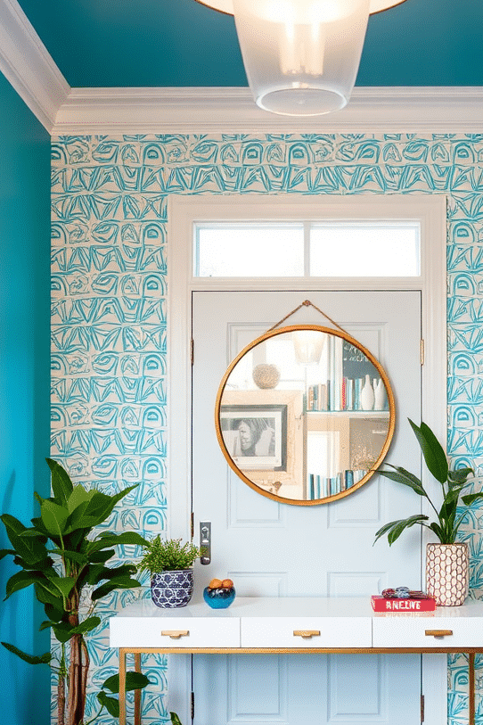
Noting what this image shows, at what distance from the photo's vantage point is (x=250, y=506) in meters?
3.81

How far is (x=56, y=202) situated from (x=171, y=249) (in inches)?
21.2

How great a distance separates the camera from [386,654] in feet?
12.1

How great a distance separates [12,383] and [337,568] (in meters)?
1.48

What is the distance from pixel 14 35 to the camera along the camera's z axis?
3.45 m

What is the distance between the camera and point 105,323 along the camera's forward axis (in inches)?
157

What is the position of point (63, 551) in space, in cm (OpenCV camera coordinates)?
(-64, 68, 331)

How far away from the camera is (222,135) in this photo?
4038mm

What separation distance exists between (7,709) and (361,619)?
1396mm

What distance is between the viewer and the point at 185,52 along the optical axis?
11.8 feet

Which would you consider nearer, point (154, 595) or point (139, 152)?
point (154, 595)

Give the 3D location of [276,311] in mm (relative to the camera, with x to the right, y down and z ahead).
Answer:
(149, -208, 3900)

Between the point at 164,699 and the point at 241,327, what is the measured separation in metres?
1.58

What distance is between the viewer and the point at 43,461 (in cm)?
392

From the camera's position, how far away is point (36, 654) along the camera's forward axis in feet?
12.5

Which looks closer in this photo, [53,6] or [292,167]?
[53,6]

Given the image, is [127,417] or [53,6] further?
[127,417]

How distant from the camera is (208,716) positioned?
372 centimetres

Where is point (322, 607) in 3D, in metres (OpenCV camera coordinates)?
(0.30, 0.92, 3.39)

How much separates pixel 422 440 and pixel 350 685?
1.07 m

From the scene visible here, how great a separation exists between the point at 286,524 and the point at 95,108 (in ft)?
6.30
